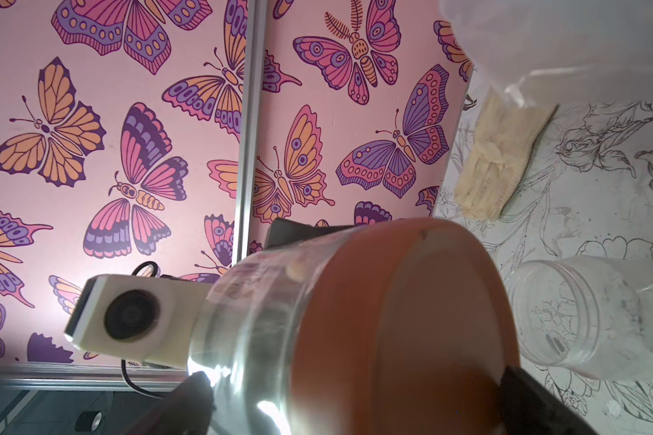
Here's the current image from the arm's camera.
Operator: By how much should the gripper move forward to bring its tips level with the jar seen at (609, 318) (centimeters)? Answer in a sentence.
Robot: It's 6.6 cm.
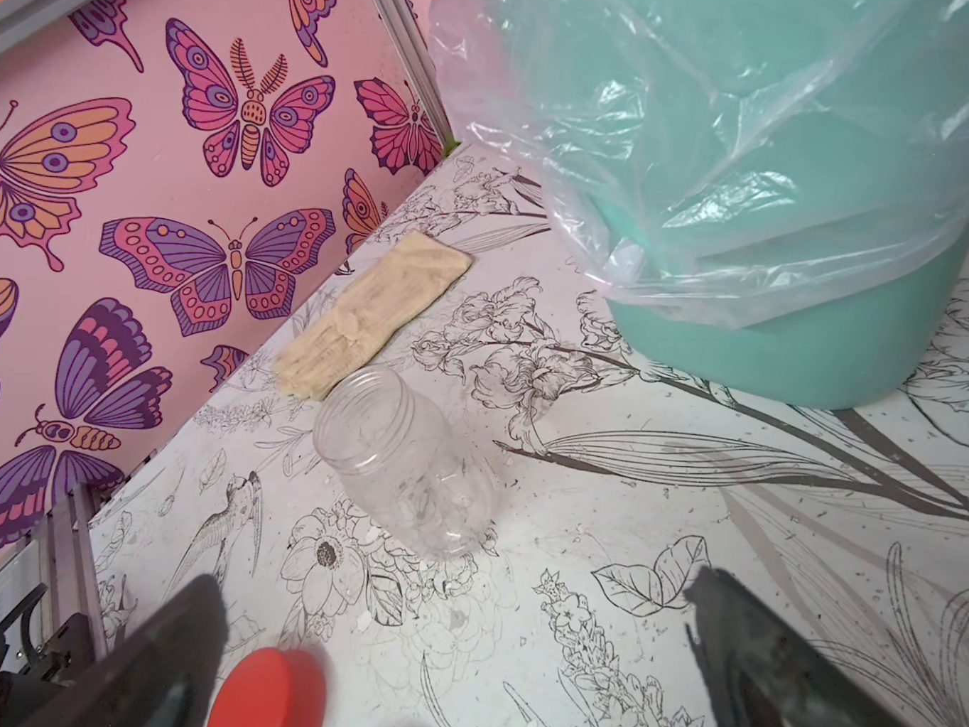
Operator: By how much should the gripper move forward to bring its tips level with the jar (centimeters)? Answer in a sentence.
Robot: It's 14.8 cm.
